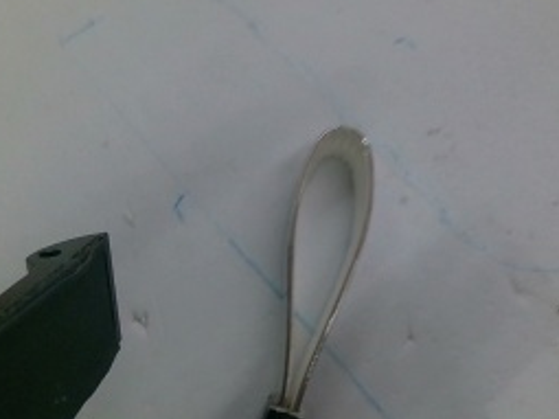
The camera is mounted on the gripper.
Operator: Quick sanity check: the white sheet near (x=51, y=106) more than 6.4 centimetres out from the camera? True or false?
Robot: true
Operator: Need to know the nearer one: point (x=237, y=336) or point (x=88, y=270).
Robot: point (x=88, y=270)
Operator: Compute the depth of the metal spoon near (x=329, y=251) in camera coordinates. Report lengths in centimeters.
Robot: 13.6 centimetres
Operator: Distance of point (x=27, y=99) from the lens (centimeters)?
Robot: 14.8 centimetres
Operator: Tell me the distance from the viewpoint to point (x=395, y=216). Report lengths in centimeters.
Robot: 14.1 centimetres
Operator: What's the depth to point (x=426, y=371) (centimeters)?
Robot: 12.6 centimetres
